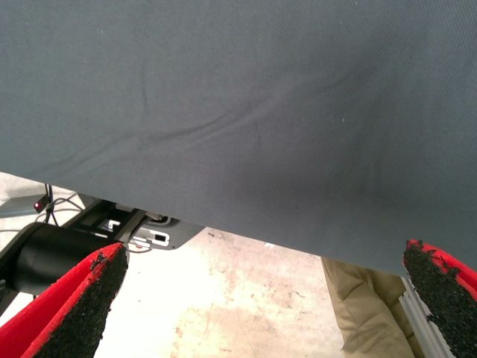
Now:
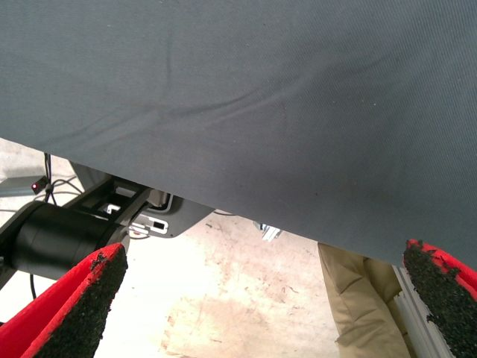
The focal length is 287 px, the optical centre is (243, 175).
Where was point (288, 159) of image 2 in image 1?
[266, 176]
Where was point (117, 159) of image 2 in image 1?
[103, 184]
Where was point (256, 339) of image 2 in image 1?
[265, 347]
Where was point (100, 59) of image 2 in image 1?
[80, 92]
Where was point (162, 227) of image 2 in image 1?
[163, 239]
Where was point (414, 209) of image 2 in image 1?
[393, 216]
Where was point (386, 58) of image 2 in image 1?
[349, 77]
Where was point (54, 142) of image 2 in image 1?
[42, 171]
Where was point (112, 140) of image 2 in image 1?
[97, 166]
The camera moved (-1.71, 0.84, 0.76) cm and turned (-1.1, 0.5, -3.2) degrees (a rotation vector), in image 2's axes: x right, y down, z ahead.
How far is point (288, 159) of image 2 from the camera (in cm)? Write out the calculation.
Same point in image 1: (266, 176)
Lens distortion: small
With the camera's turn undone = (266, 176) rotated by (1.1, -0.5, 3.2) degrees = (264, 172)
Disparity in x = 264 - 288 = -24 px
Pixels from centre = 264 - 243 = 21 px
Depth = (focal length × move right - pixels from centre × move ahead) / disparity = (287 × (-1.71) - 21 × 0.76) / (-24) = (-490.77 - 15.96) / (-24) = -506.73 / (-24) = 21.1 cm
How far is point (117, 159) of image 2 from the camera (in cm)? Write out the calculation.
Same point in image 1: (103, 184)
Lens distortion: small
With the camera's turn undone = (103, 184) rotated by (1.1, -0.5, 3.2) degrees = (100, 171)
Disparity in x = 100 - 117 = -17 px
Pixels from centre = 100 - 243 = -143 px
Depth = (focal length × move right - pixels from centre × move ahead) / disparity = (287 × (-1.71) - (-143) × 0.76) / (-17) = (-490.77 - (-108.68)) / (-17) = -382.09 / (-17) = 22.5 cm
